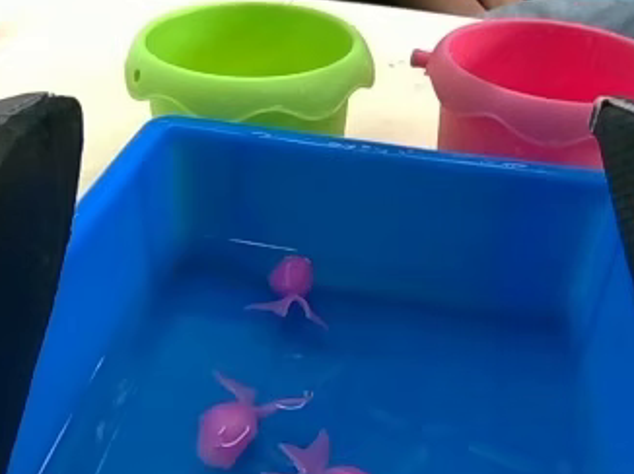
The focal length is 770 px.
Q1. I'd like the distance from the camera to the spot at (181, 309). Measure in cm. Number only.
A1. 32.5

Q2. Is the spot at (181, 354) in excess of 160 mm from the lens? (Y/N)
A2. Y

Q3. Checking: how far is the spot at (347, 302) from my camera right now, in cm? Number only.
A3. 32.9

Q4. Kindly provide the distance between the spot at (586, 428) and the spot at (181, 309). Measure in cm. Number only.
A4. 16.3

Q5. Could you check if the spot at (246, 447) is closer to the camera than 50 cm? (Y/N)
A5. Y

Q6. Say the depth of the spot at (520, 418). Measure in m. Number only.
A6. 0.280

